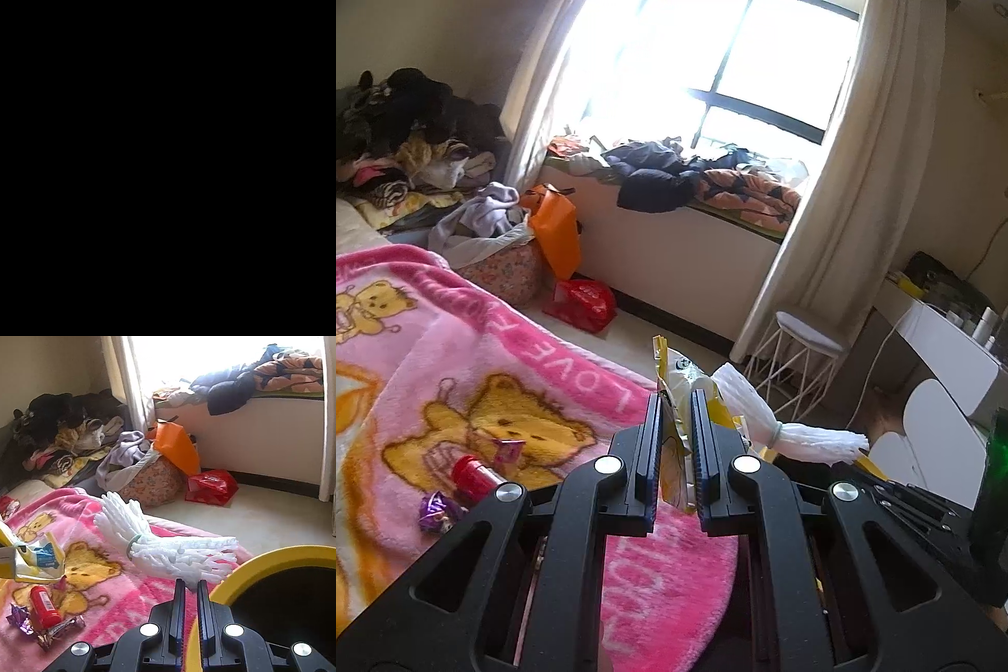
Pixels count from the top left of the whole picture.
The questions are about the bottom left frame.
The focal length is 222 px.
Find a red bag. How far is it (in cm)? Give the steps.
Position in the image: (210, 486)
Opposite edges: (187, 483), (237, 490)
Apparent size = √((237 - 187)² + (490 - 483)²) = 50 px
Real size ≈ 35.6 cm
Depth = focal length × real size / apparent size = 222 × 35.6 / 50 = 158.1 cm
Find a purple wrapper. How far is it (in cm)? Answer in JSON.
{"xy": [19, 618], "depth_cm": 23.2}
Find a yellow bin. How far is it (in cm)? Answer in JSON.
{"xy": [318, 554], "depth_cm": 24.4}
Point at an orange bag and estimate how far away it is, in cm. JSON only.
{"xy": [176, 446], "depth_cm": 141.3}
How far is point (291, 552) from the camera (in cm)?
25.4
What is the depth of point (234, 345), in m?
1.36
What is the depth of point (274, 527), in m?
1.15
